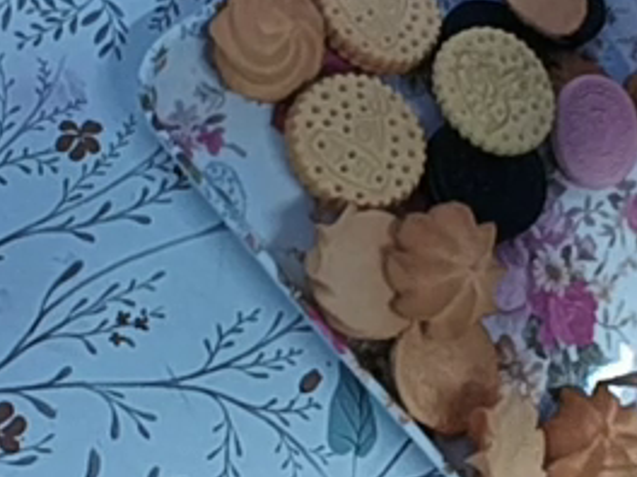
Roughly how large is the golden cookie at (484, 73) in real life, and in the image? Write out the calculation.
True size: about 4.7 cm
Opposite edges: (463, 31), (524, 152)
Size in the image = sqrt((524 - 463)^2 + (152 - 31)^2) = 136 px
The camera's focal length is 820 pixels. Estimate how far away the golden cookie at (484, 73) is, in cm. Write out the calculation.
Depth = focal length * true size / size in the image = 820 * 4.7 / 136 = 28.3 cm
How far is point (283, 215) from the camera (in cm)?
25.8
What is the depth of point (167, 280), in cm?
24.1
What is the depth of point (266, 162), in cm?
26.1
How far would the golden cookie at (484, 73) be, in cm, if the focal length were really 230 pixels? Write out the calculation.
Depth = focal length * true size / size in the image = 230 * 4.7 / 136 = 7.9 cm
